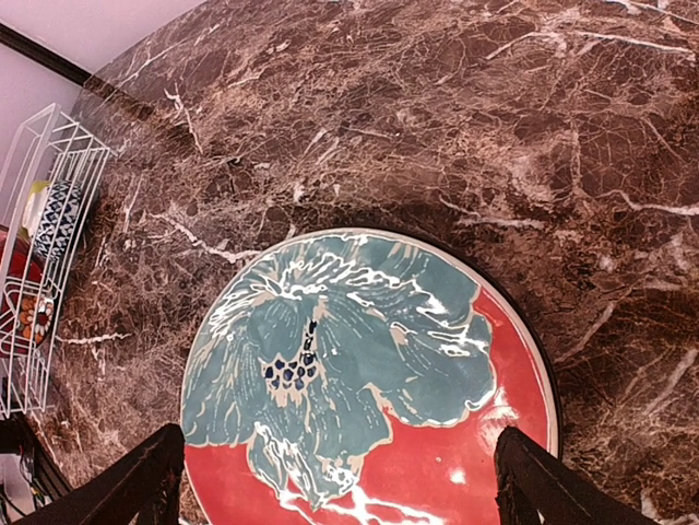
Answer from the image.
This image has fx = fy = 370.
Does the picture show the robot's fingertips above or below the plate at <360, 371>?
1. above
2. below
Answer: 2
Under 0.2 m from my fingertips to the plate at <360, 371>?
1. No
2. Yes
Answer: 2
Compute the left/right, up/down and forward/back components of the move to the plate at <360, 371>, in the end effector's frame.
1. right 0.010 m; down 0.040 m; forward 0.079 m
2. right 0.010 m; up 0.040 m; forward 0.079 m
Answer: 1
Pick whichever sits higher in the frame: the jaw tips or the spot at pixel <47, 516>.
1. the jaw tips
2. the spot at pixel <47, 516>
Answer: 1
